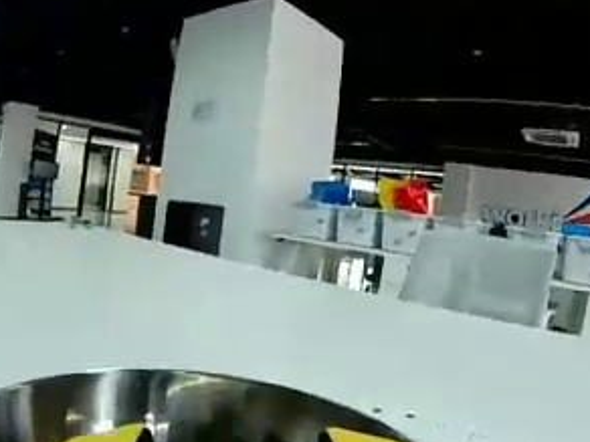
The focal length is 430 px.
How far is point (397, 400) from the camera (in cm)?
39.8
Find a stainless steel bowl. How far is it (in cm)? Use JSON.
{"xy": [231, 438], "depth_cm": 18.6}
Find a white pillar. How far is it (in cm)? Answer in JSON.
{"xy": [259, 69], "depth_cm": 289.0}
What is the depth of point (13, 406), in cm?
15.7
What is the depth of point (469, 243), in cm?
114.4
